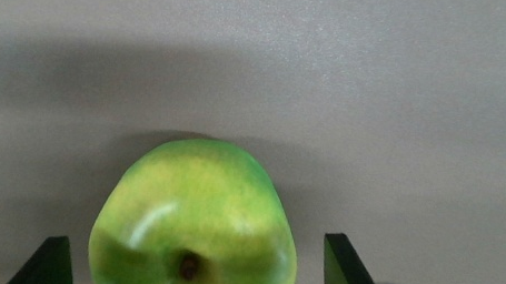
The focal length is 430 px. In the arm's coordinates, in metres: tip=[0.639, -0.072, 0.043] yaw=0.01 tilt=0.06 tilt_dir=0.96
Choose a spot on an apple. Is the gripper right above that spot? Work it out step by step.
Apple: pixel (192, 249)
Going straight down, the gripper lands at: (197, 243)
Gap right in the image ≈ -0.001 m
Gap up in the image ≈ 0.003 m
Image right, in the arm's axes = (cos(yaw), sin(yaw)) = (cos(0.01), sin(0.01)) = (1.000, 0.010)
Image up, in the arm's axes = (-sin(yaw), cos(yaw)) = (-0.010, 1.000)
Move = gap right · image right + gap up · image up = -0.001 · (1.000, 0.010) + 0.003 · (-0.010, 1.000) = (-0.001, 0.003) m
Goal = tip + move = (0.639, -0.072) + (-0.001, 0.003) = (0.638, -0.069) m
Length of the move = √((-0.001)² + 0.003²) = 0.003 m
Lined up (within 0.02 m)? 0.003 < 0.02, so yes
